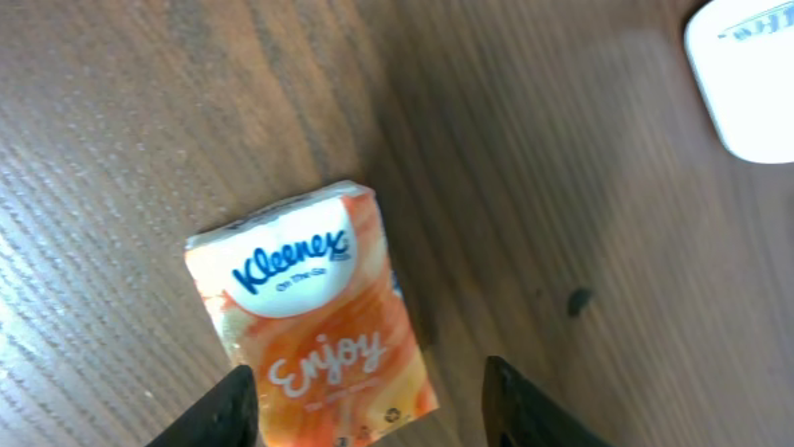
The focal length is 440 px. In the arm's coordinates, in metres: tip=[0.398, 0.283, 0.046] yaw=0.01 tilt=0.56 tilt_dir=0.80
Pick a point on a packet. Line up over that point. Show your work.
Packet: at (291, 269)
Going straight down, the gripper lands at: (325, 367)
Gap right in the picture ≈ -0.010 m
Gap up in the picture ≈ 0.027 m
Picture right, in the arm's axes = (cos(yaw), sin(yaw)) = (cos(0.01), sin(0.01)) = (1.000, 0.010)
Picture up, in the arm's axes = (-sin(yaw), cos(yaw)) = (-0.010, 1.000)
Move = gap right · picture right + gap up · picture up = -0.010 · (1.000, 0.010) + 0.027 · (-0.010, 1.000) = (-0.010, 0.027) m
New position = tip + move = (0.398, 0.283) + (-0.010, 0.027) = (0.388, 0.310) m
Distance to move = √((-0.010)² + 0.027²) = 0.029 m
Lined up before moving (within 0.02 m)? 0.029 ≥ 0.02, so no
